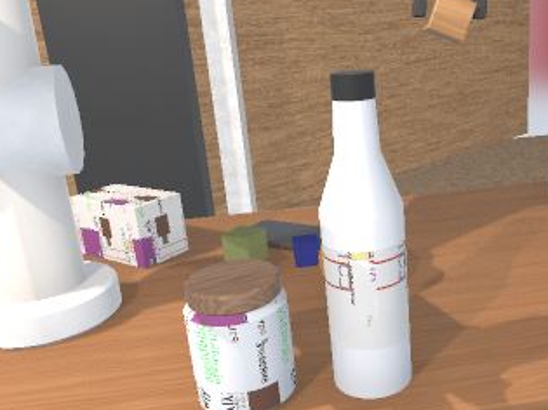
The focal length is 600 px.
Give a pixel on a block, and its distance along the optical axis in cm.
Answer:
(449, 16), 40.3 cm

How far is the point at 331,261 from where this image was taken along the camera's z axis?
0.417 metres

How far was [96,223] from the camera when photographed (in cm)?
77.8

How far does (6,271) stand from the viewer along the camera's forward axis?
592 millimetres

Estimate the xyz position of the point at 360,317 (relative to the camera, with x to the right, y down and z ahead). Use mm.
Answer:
(61, 78, 415)

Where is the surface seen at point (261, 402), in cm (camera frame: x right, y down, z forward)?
(-0.7, 13.8, 42.7)

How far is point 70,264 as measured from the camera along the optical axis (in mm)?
610

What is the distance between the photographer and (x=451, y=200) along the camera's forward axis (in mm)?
859

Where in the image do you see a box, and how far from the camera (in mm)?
[131,224], 732 mm

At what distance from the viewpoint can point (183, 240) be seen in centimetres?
77.8

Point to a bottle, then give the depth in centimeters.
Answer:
[364,249], 40.0 centimeters

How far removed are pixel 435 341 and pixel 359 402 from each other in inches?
4.00

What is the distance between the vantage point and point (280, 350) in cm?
42.9

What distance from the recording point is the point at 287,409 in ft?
1.435

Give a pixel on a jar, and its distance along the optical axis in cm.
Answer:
(239, 337), 41.0 cm
